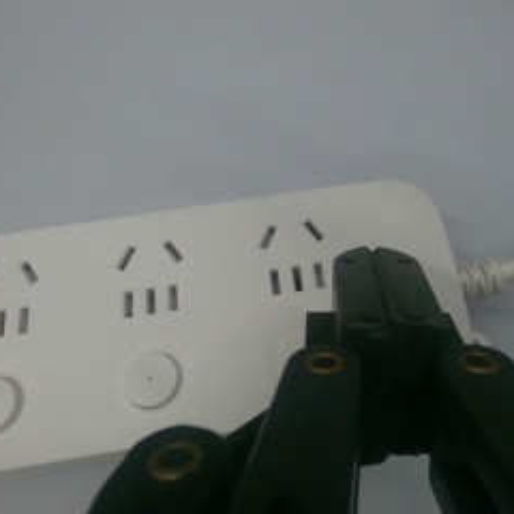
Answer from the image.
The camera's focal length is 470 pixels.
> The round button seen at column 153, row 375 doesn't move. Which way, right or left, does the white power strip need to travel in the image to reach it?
right
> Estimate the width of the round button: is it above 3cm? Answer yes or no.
No
